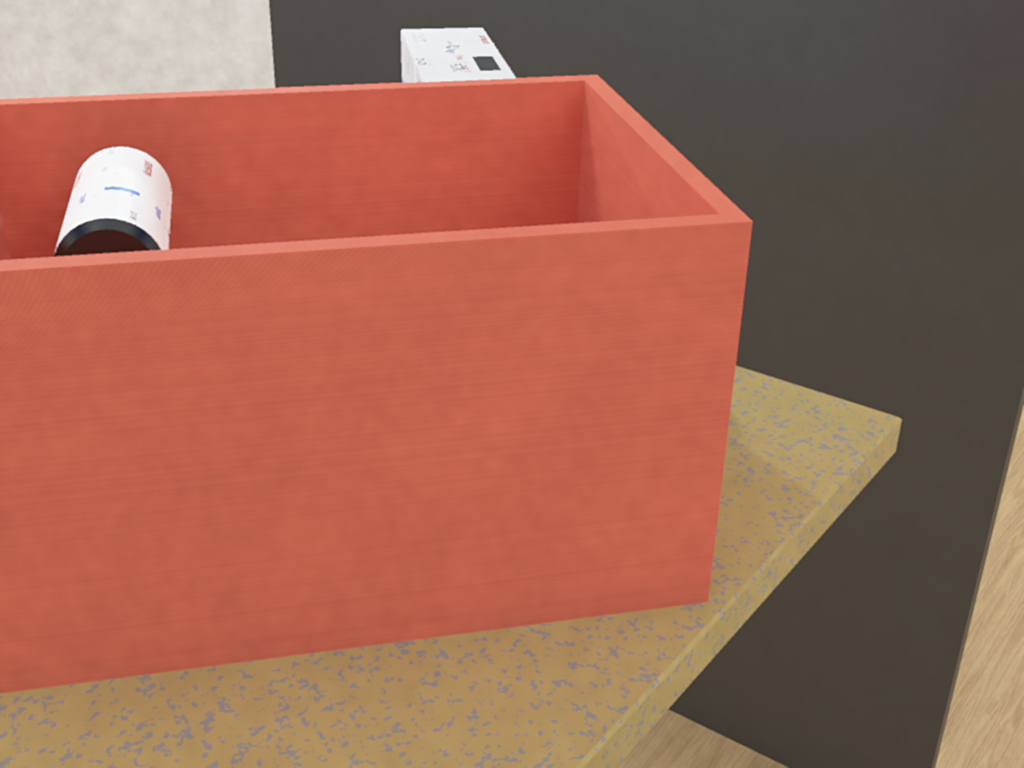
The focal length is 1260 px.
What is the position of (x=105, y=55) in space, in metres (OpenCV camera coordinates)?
(-1.128, -0.911, 3.496)

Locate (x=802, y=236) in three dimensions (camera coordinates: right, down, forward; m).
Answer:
(0.285, -0.144, 1.234)

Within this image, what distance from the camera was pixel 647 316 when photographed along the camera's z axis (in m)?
0.592

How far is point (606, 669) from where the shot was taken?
0.636m

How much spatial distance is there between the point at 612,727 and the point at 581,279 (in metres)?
0.213

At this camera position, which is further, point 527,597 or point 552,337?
point 527,597

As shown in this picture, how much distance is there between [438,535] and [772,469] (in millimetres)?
272

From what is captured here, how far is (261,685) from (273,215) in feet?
1.000

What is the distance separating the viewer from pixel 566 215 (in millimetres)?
831

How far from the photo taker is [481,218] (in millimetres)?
819

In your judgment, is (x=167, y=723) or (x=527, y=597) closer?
(x=167, y=723)

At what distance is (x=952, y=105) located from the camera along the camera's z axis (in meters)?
1.101

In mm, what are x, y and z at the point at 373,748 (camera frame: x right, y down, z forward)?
(-64, 169, 585)

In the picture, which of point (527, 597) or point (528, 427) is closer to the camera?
point (528, 427)

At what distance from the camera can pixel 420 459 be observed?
60.2cm

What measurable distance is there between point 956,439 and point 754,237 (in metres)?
0.278

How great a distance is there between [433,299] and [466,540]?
0.134 metres

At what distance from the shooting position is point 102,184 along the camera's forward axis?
0.651 metres

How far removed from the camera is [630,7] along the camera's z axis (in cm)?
125.0

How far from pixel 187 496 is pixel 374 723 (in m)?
0.139

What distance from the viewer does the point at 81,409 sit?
551 mm
